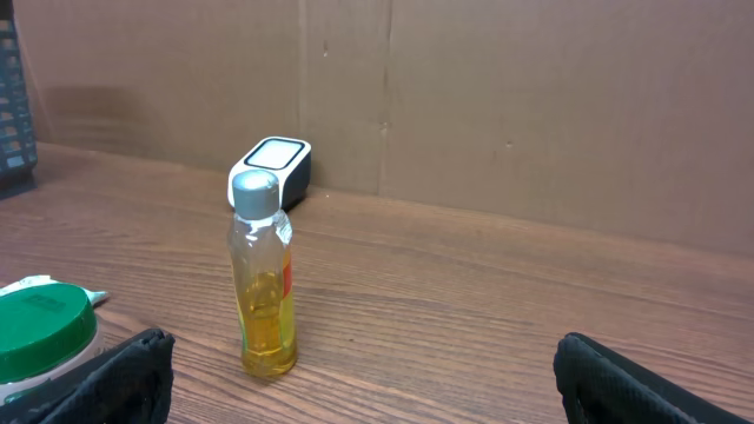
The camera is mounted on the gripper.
**Question:** Sorting detections by x descending, would the green-lidded jar at (51, 336) come after or before an object sitting exactly at the image centre?
a. after
b. before
**Answer:** a

**Question:** A person facing toward the camera: which side of the silver cap at (255, 183) is the green-lidded jar at (51, 336) on for them, left or right?
a. right
b. left
**Answer:** a

**Question:** From the camera's view, which way would the bottle at (260, 233) have to be slid to move it away from the gripper, right or left?
a. left
b. right
**Answer:** a

**Question:** To slide the silver cap at (255, 183) to the horizontal centre of the photo, which way should it move, left or right?
a. left
b. right
**Answer:** b

**Question:** If you faced the camera, which of your ears, left or right, would be farther from the bottle at (260, 233)?
a. left
b. right
**Answer:** a

